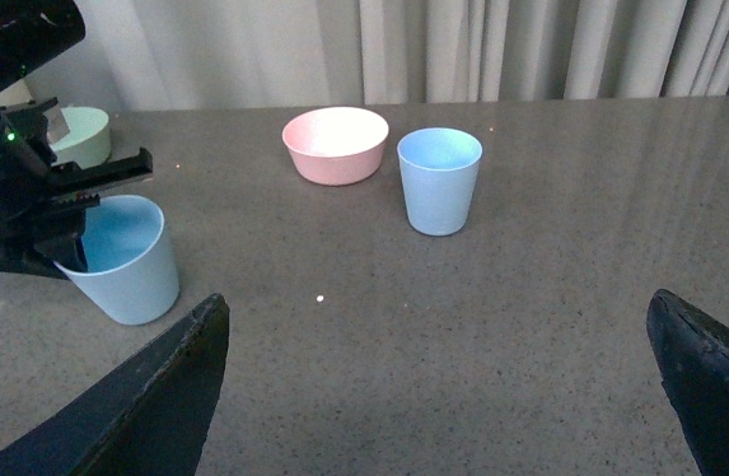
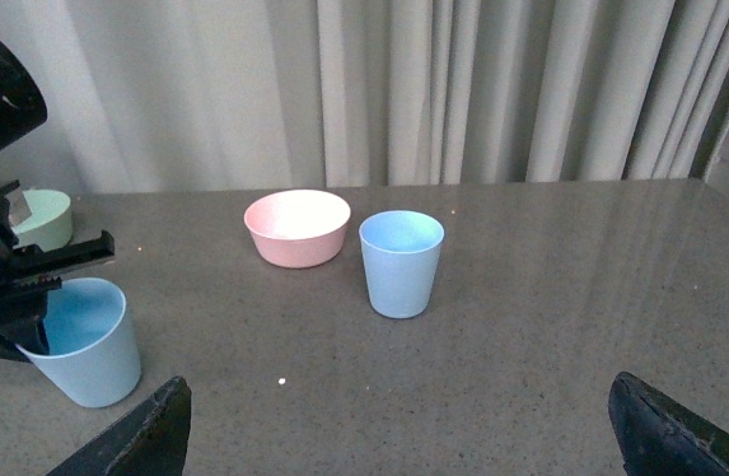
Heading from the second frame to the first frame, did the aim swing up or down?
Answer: Down
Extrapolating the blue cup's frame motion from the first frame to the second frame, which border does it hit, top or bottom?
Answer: Bottom
